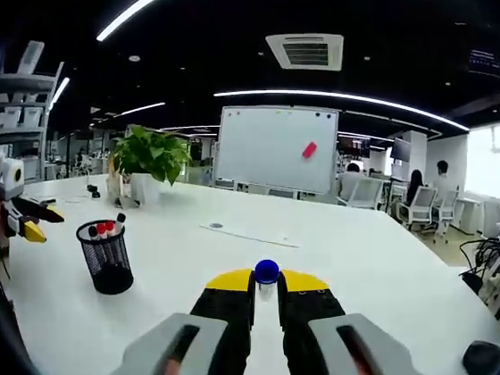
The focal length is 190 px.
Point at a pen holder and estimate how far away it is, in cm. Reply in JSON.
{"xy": [105, 255], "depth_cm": 18.8}
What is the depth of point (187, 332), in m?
0.05
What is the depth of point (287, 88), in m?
3.88
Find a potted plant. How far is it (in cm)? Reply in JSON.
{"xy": [153, 157], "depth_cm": 63.2}
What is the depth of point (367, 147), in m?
3.12
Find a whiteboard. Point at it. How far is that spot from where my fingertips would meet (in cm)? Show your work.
Where the fingertips would meet: at (275, 261), depth: about 12.8 cm
Whiteboard: at (264, 139), depth: about 141.7 cm
Ahead = object depth - fingertip depth = 141.7 - 12.8 = 128.9 cm
Right of the fingertips: about 2.9 cm
Down from the fingertips: about -40.3 cm
Straight-line distance = sqrt(ahead^2 + right^2 + down^2) = sqrt(128.9^2 + 2.9^2 + (-40.3)^2) = 135.1 cm
